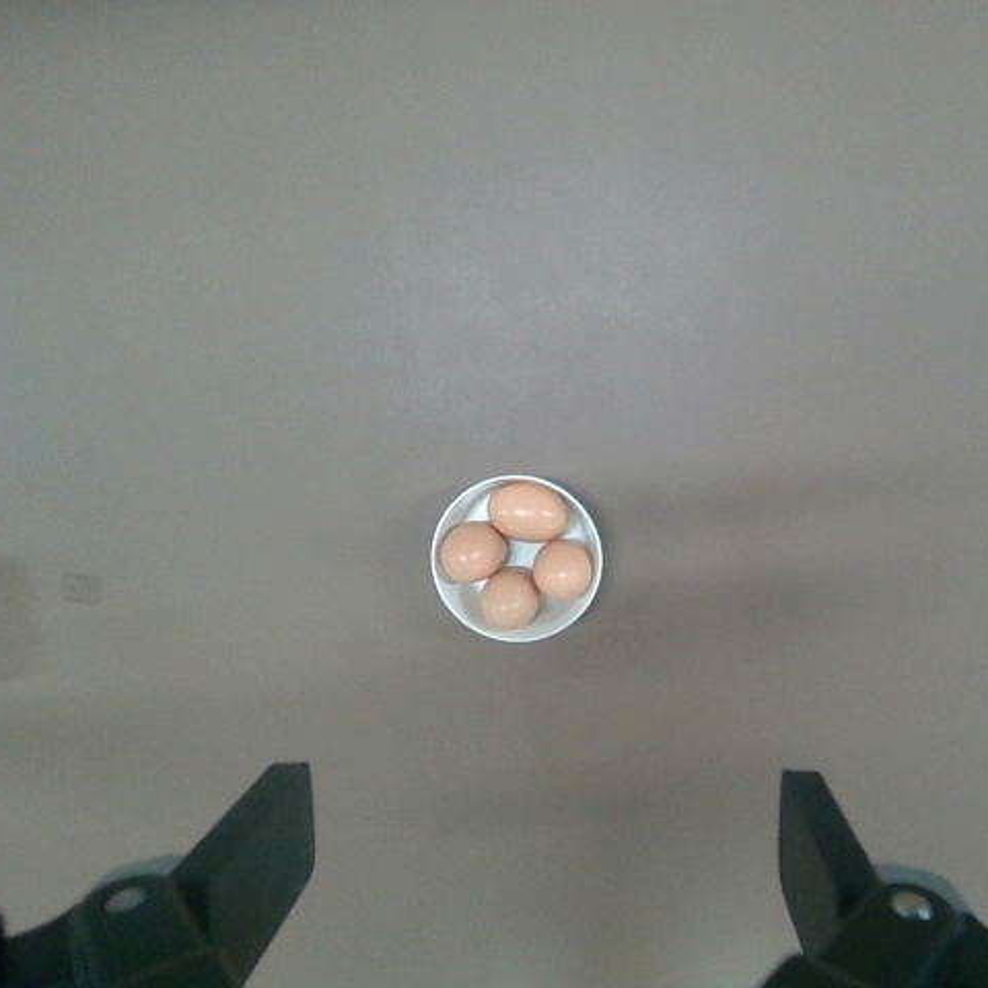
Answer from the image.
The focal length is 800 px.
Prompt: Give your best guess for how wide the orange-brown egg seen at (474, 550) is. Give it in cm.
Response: 4.4 cm

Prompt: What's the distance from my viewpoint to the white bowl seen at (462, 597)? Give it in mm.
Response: 568 mm

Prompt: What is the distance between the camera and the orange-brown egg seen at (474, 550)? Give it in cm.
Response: 55.2 cm

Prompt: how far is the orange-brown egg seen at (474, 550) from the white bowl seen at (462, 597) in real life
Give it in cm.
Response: 4.0 cm

